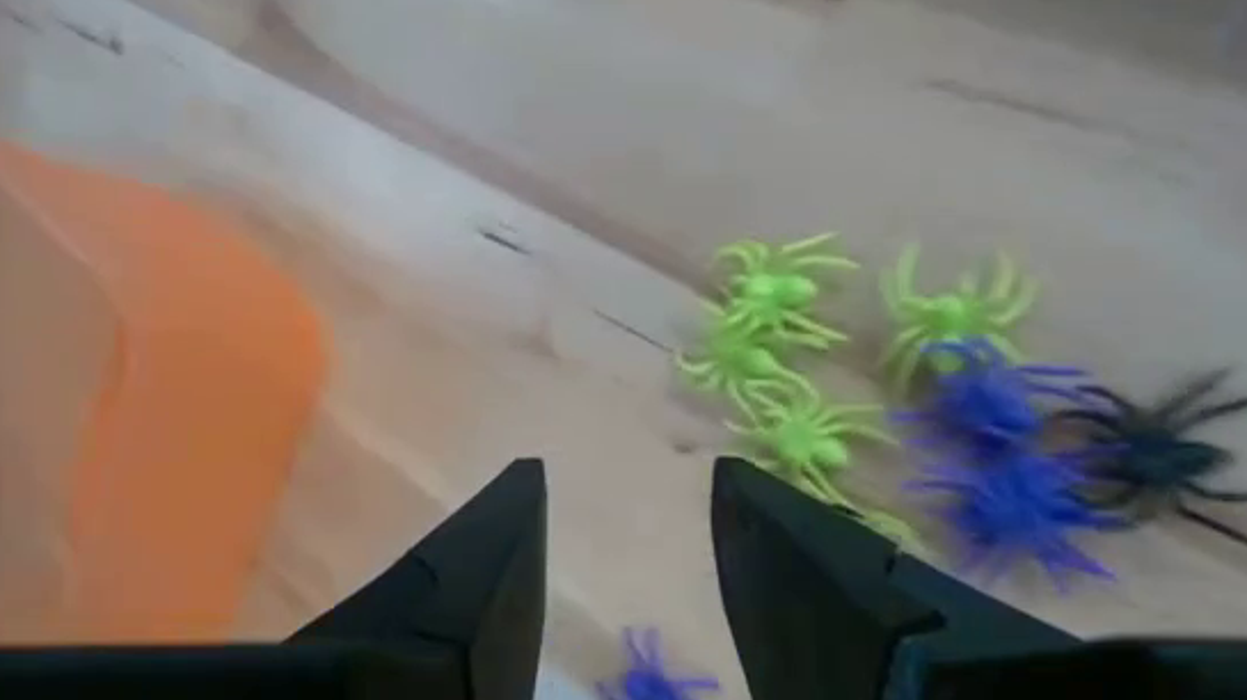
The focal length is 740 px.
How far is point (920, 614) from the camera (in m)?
0.062
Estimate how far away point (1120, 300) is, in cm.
13.2
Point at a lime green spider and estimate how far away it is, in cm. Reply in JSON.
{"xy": [733, 364], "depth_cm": 16.8}
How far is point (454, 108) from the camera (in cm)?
20.4
